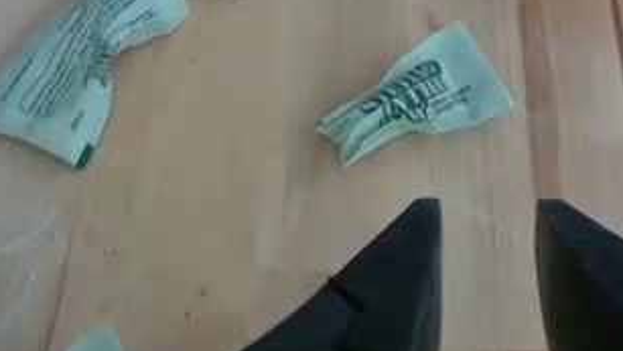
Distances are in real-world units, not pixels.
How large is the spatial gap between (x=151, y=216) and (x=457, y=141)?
9.3cm

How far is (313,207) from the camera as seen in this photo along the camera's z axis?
19.2 centimetres

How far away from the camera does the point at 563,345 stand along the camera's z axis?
89 mm

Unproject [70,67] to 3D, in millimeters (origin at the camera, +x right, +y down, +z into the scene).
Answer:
(-61, -28, 183)

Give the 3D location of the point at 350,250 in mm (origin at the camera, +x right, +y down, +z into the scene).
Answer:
(12, 21, 190)

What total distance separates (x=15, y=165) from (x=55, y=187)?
0.036 feet

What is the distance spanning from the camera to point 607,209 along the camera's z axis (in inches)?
8.34

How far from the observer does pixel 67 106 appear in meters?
0.181

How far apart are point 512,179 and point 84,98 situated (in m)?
0.126

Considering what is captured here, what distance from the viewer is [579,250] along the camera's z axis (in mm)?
82

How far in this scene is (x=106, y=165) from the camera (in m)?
0.185

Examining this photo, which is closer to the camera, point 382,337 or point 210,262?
point 382,337

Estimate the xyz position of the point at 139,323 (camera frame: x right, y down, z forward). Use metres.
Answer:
(-0.040, 0.035, 0.173)

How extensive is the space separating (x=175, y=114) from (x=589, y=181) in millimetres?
134

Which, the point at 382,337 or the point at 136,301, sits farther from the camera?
the point at 136,301

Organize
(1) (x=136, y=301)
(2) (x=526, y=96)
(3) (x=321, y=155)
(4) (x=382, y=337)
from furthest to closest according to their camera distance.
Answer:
1. (2) (x=526, y=96)
2. (3) (x=321, y=155)
3. (1) (x=136, y=301)
4. (4) (x=382, y=337)

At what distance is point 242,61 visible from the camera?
0.665 feet

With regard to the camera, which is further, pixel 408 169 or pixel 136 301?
pixel 408 169

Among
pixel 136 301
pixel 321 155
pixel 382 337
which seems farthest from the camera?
pixel 321 155

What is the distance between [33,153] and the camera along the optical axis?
182 millimetres

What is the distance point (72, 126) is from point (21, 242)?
0.030m

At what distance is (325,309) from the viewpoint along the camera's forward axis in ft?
0.235

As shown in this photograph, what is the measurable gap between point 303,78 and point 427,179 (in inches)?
1.92
